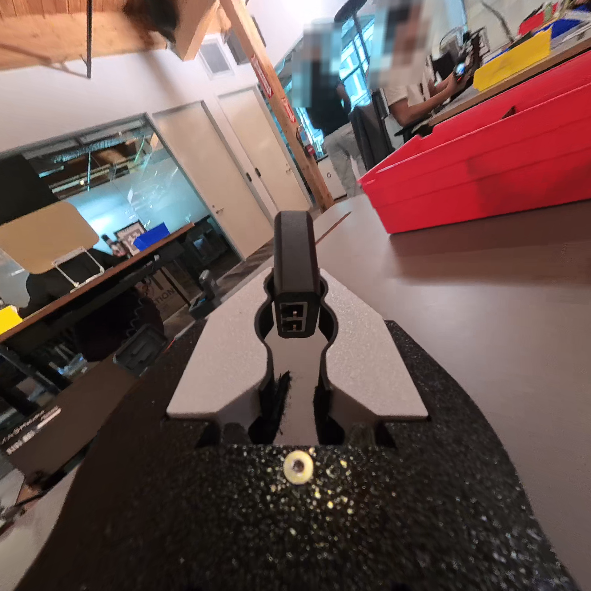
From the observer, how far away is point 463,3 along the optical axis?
4.72 meters

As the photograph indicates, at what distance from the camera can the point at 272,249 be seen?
4.04 m

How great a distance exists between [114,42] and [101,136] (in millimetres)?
1149

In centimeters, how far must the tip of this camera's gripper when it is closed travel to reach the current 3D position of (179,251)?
166.2

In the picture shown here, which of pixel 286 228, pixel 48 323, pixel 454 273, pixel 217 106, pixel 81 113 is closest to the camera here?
pixel 286 228

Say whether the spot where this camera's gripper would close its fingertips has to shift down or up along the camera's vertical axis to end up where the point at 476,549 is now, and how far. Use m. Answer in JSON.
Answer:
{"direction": "down", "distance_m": 0.056}

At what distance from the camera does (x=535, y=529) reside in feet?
0.15

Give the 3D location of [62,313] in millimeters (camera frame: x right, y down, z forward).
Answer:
(-1216, 96, 1294)

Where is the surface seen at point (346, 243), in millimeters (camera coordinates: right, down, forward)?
(101, -104, 493)

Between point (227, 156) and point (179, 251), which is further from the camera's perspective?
point (227, 156)

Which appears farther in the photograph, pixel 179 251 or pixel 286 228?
pixel 179 251

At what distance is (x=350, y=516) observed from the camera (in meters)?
0.04

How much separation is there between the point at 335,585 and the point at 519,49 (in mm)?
1976

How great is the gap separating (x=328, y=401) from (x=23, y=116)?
171.56 inches

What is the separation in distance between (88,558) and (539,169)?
0.38 m

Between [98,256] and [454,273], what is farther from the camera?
[98,256]

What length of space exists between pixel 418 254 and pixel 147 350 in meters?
0.39

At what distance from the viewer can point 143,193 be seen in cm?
346.4

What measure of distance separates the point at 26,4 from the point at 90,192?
5.821ft

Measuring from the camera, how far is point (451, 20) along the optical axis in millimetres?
4819

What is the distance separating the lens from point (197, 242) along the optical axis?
4.03 m

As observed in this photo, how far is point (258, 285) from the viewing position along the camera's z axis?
115 mm

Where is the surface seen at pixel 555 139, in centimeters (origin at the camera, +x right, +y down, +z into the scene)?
(23.6, -14.1, 22.5)

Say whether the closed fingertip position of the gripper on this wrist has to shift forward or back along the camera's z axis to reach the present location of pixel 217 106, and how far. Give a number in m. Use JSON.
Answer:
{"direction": "forward", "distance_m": 3.908}

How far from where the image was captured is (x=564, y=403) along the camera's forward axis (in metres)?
0.13

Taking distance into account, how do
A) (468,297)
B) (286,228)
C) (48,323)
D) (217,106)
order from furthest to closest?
1. (217,106)
2. (48,323)
3. (468,297)
4. (286,228)

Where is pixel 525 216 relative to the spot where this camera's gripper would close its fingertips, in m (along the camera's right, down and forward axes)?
(0.253, -0.071, 0.121)
